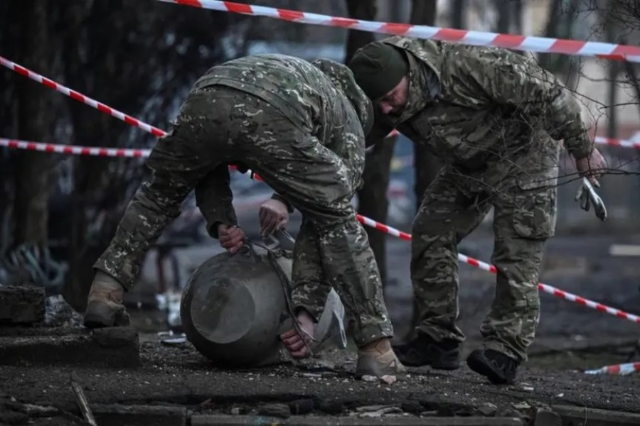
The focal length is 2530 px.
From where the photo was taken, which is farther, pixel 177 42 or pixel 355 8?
pixel 177 42

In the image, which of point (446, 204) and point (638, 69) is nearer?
point (446, 204)

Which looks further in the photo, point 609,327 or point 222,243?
point 609,327

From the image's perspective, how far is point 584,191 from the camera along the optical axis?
1260 cm

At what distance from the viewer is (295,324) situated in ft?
38.1

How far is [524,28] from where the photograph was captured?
217 feet

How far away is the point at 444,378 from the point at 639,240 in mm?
35018

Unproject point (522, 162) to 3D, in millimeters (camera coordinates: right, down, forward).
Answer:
(1005, -253, 12578)

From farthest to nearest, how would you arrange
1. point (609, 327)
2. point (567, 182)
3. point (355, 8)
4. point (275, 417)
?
point (609, 327) → point (355, 8) → point (567, 182) → point (275, 417)

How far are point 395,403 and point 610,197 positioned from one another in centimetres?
5738

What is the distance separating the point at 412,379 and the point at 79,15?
475 inches

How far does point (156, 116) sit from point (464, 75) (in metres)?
11.4

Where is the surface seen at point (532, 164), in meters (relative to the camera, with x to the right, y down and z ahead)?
(1.06, -0.24, 12.59)

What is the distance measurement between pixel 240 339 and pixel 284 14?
2918mm

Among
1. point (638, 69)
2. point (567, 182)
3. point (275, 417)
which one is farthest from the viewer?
point (638, 69)

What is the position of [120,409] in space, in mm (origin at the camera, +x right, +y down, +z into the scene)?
(-769, 758, 9766)

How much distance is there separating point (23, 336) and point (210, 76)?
1.76 meters

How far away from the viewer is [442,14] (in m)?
56.0

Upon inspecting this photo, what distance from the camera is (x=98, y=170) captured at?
74.2ft

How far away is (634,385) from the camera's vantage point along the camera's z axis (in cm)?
1481

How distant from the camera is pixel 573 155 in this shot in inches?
497

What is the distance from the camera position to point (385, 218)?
61.2ft

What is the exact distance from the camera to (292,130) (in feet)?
35.8
